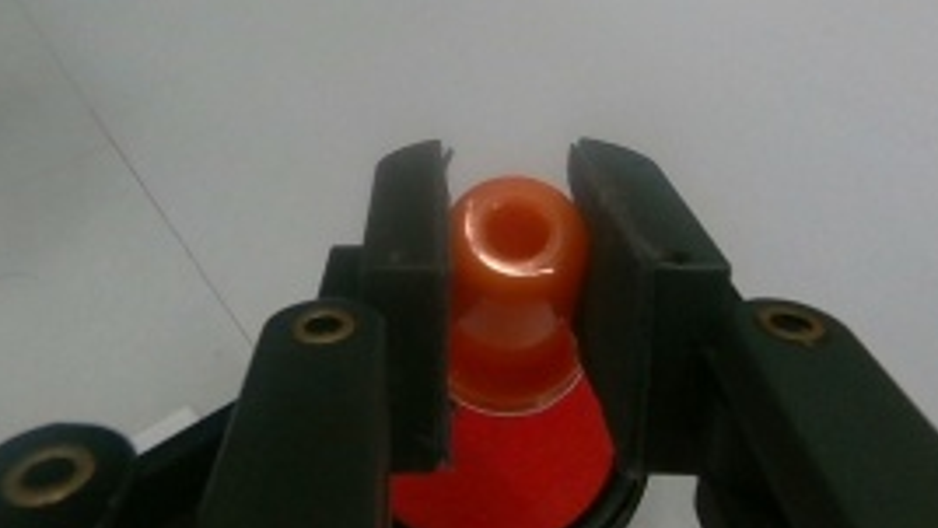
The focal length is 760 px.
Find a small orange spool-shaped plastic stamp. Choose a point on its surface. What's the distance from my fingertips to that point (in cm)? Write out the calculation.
Where the fingertips would meet: pixel (503, 207), depth ≈ 11.2 cm
Small orange spool-shaped plastic stamp: pixel (519, 236), depth ≈ 9.5 cm
Ahead = object depth − fingertip depth = 9.5 − 11.2 = -1.7 cm
Right of the fingertips ≈ 0.1 cm
Down from the fingertips ≈ 0.2 cm
Total distance = √(ahead² + right² + down²) = √((-1.7)² + 0.1² + 0.2²) = 1.7 cm
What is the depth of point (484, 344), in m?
0.09
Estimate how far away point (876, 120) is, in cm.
24.3
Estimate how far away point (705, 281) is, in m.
0.07
